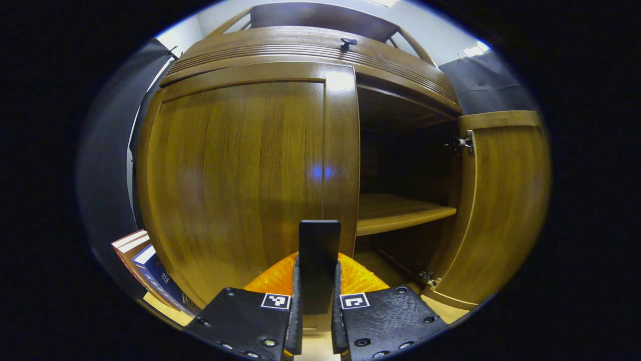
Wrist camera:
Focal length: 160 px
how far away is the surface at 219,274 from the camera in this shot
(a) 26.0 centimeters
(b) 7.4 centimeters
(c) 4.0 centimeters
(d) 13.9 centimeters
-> (d)
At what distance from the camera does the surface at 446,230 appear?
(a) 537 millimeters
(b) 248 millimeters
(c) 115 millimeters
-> (b)
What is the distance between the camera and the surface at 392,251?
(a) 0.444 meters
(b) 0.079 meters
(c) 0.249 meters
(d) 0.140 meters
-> (a)
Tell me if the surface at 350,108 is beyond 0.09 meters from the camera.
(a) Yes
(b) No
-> (a)
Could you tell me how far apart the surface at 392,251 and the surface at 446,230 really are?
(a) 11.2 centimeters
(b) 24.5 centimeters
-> (b)
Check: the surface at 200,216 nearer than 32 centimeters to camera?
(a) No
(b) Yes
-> (b)
